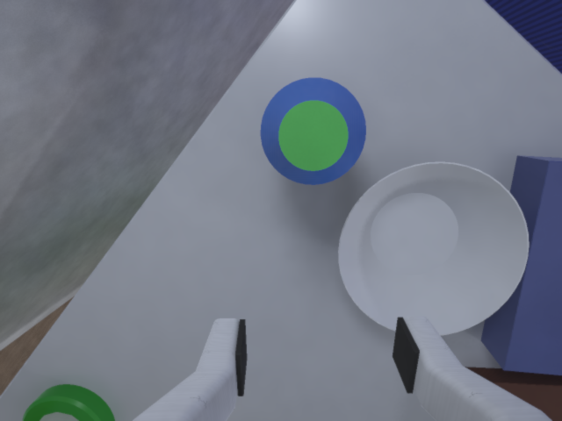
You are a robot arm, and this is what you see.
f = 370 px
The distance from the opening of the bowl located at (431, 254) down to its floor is 5 centimetres.
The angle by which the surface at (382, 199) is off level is 57°.
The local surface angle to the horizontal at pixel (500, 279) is 59°.
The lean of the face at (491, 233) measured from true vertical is 32°.
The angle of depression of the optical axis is 76°.
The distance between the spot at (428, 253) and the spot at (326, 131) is 20 centimetres.
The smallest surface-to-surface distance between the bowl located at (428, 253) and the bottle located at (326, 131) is 3 centimetres.
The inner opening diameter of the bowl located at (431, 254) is 13 centimetres.
